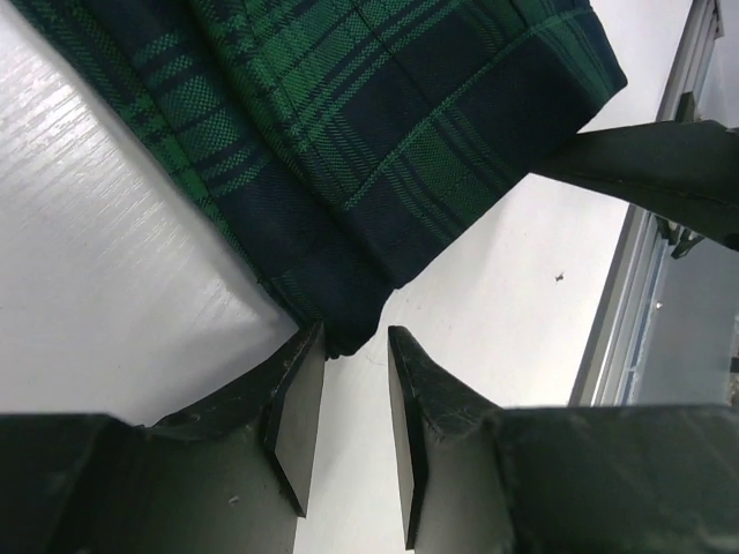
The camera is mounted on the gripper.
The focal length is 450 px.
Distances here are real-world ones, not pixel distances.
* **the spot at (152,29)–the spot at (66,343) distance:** 8.0 cm
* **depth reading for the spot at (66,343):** 11.0 cm
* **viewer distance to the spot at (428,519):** 6.5 cm
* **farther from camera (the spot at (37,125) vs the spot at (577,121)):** the spot at (577,121)
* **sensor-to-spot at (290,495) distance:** 9.3 cm
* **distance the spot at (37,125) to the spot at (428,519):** 12.0 cm
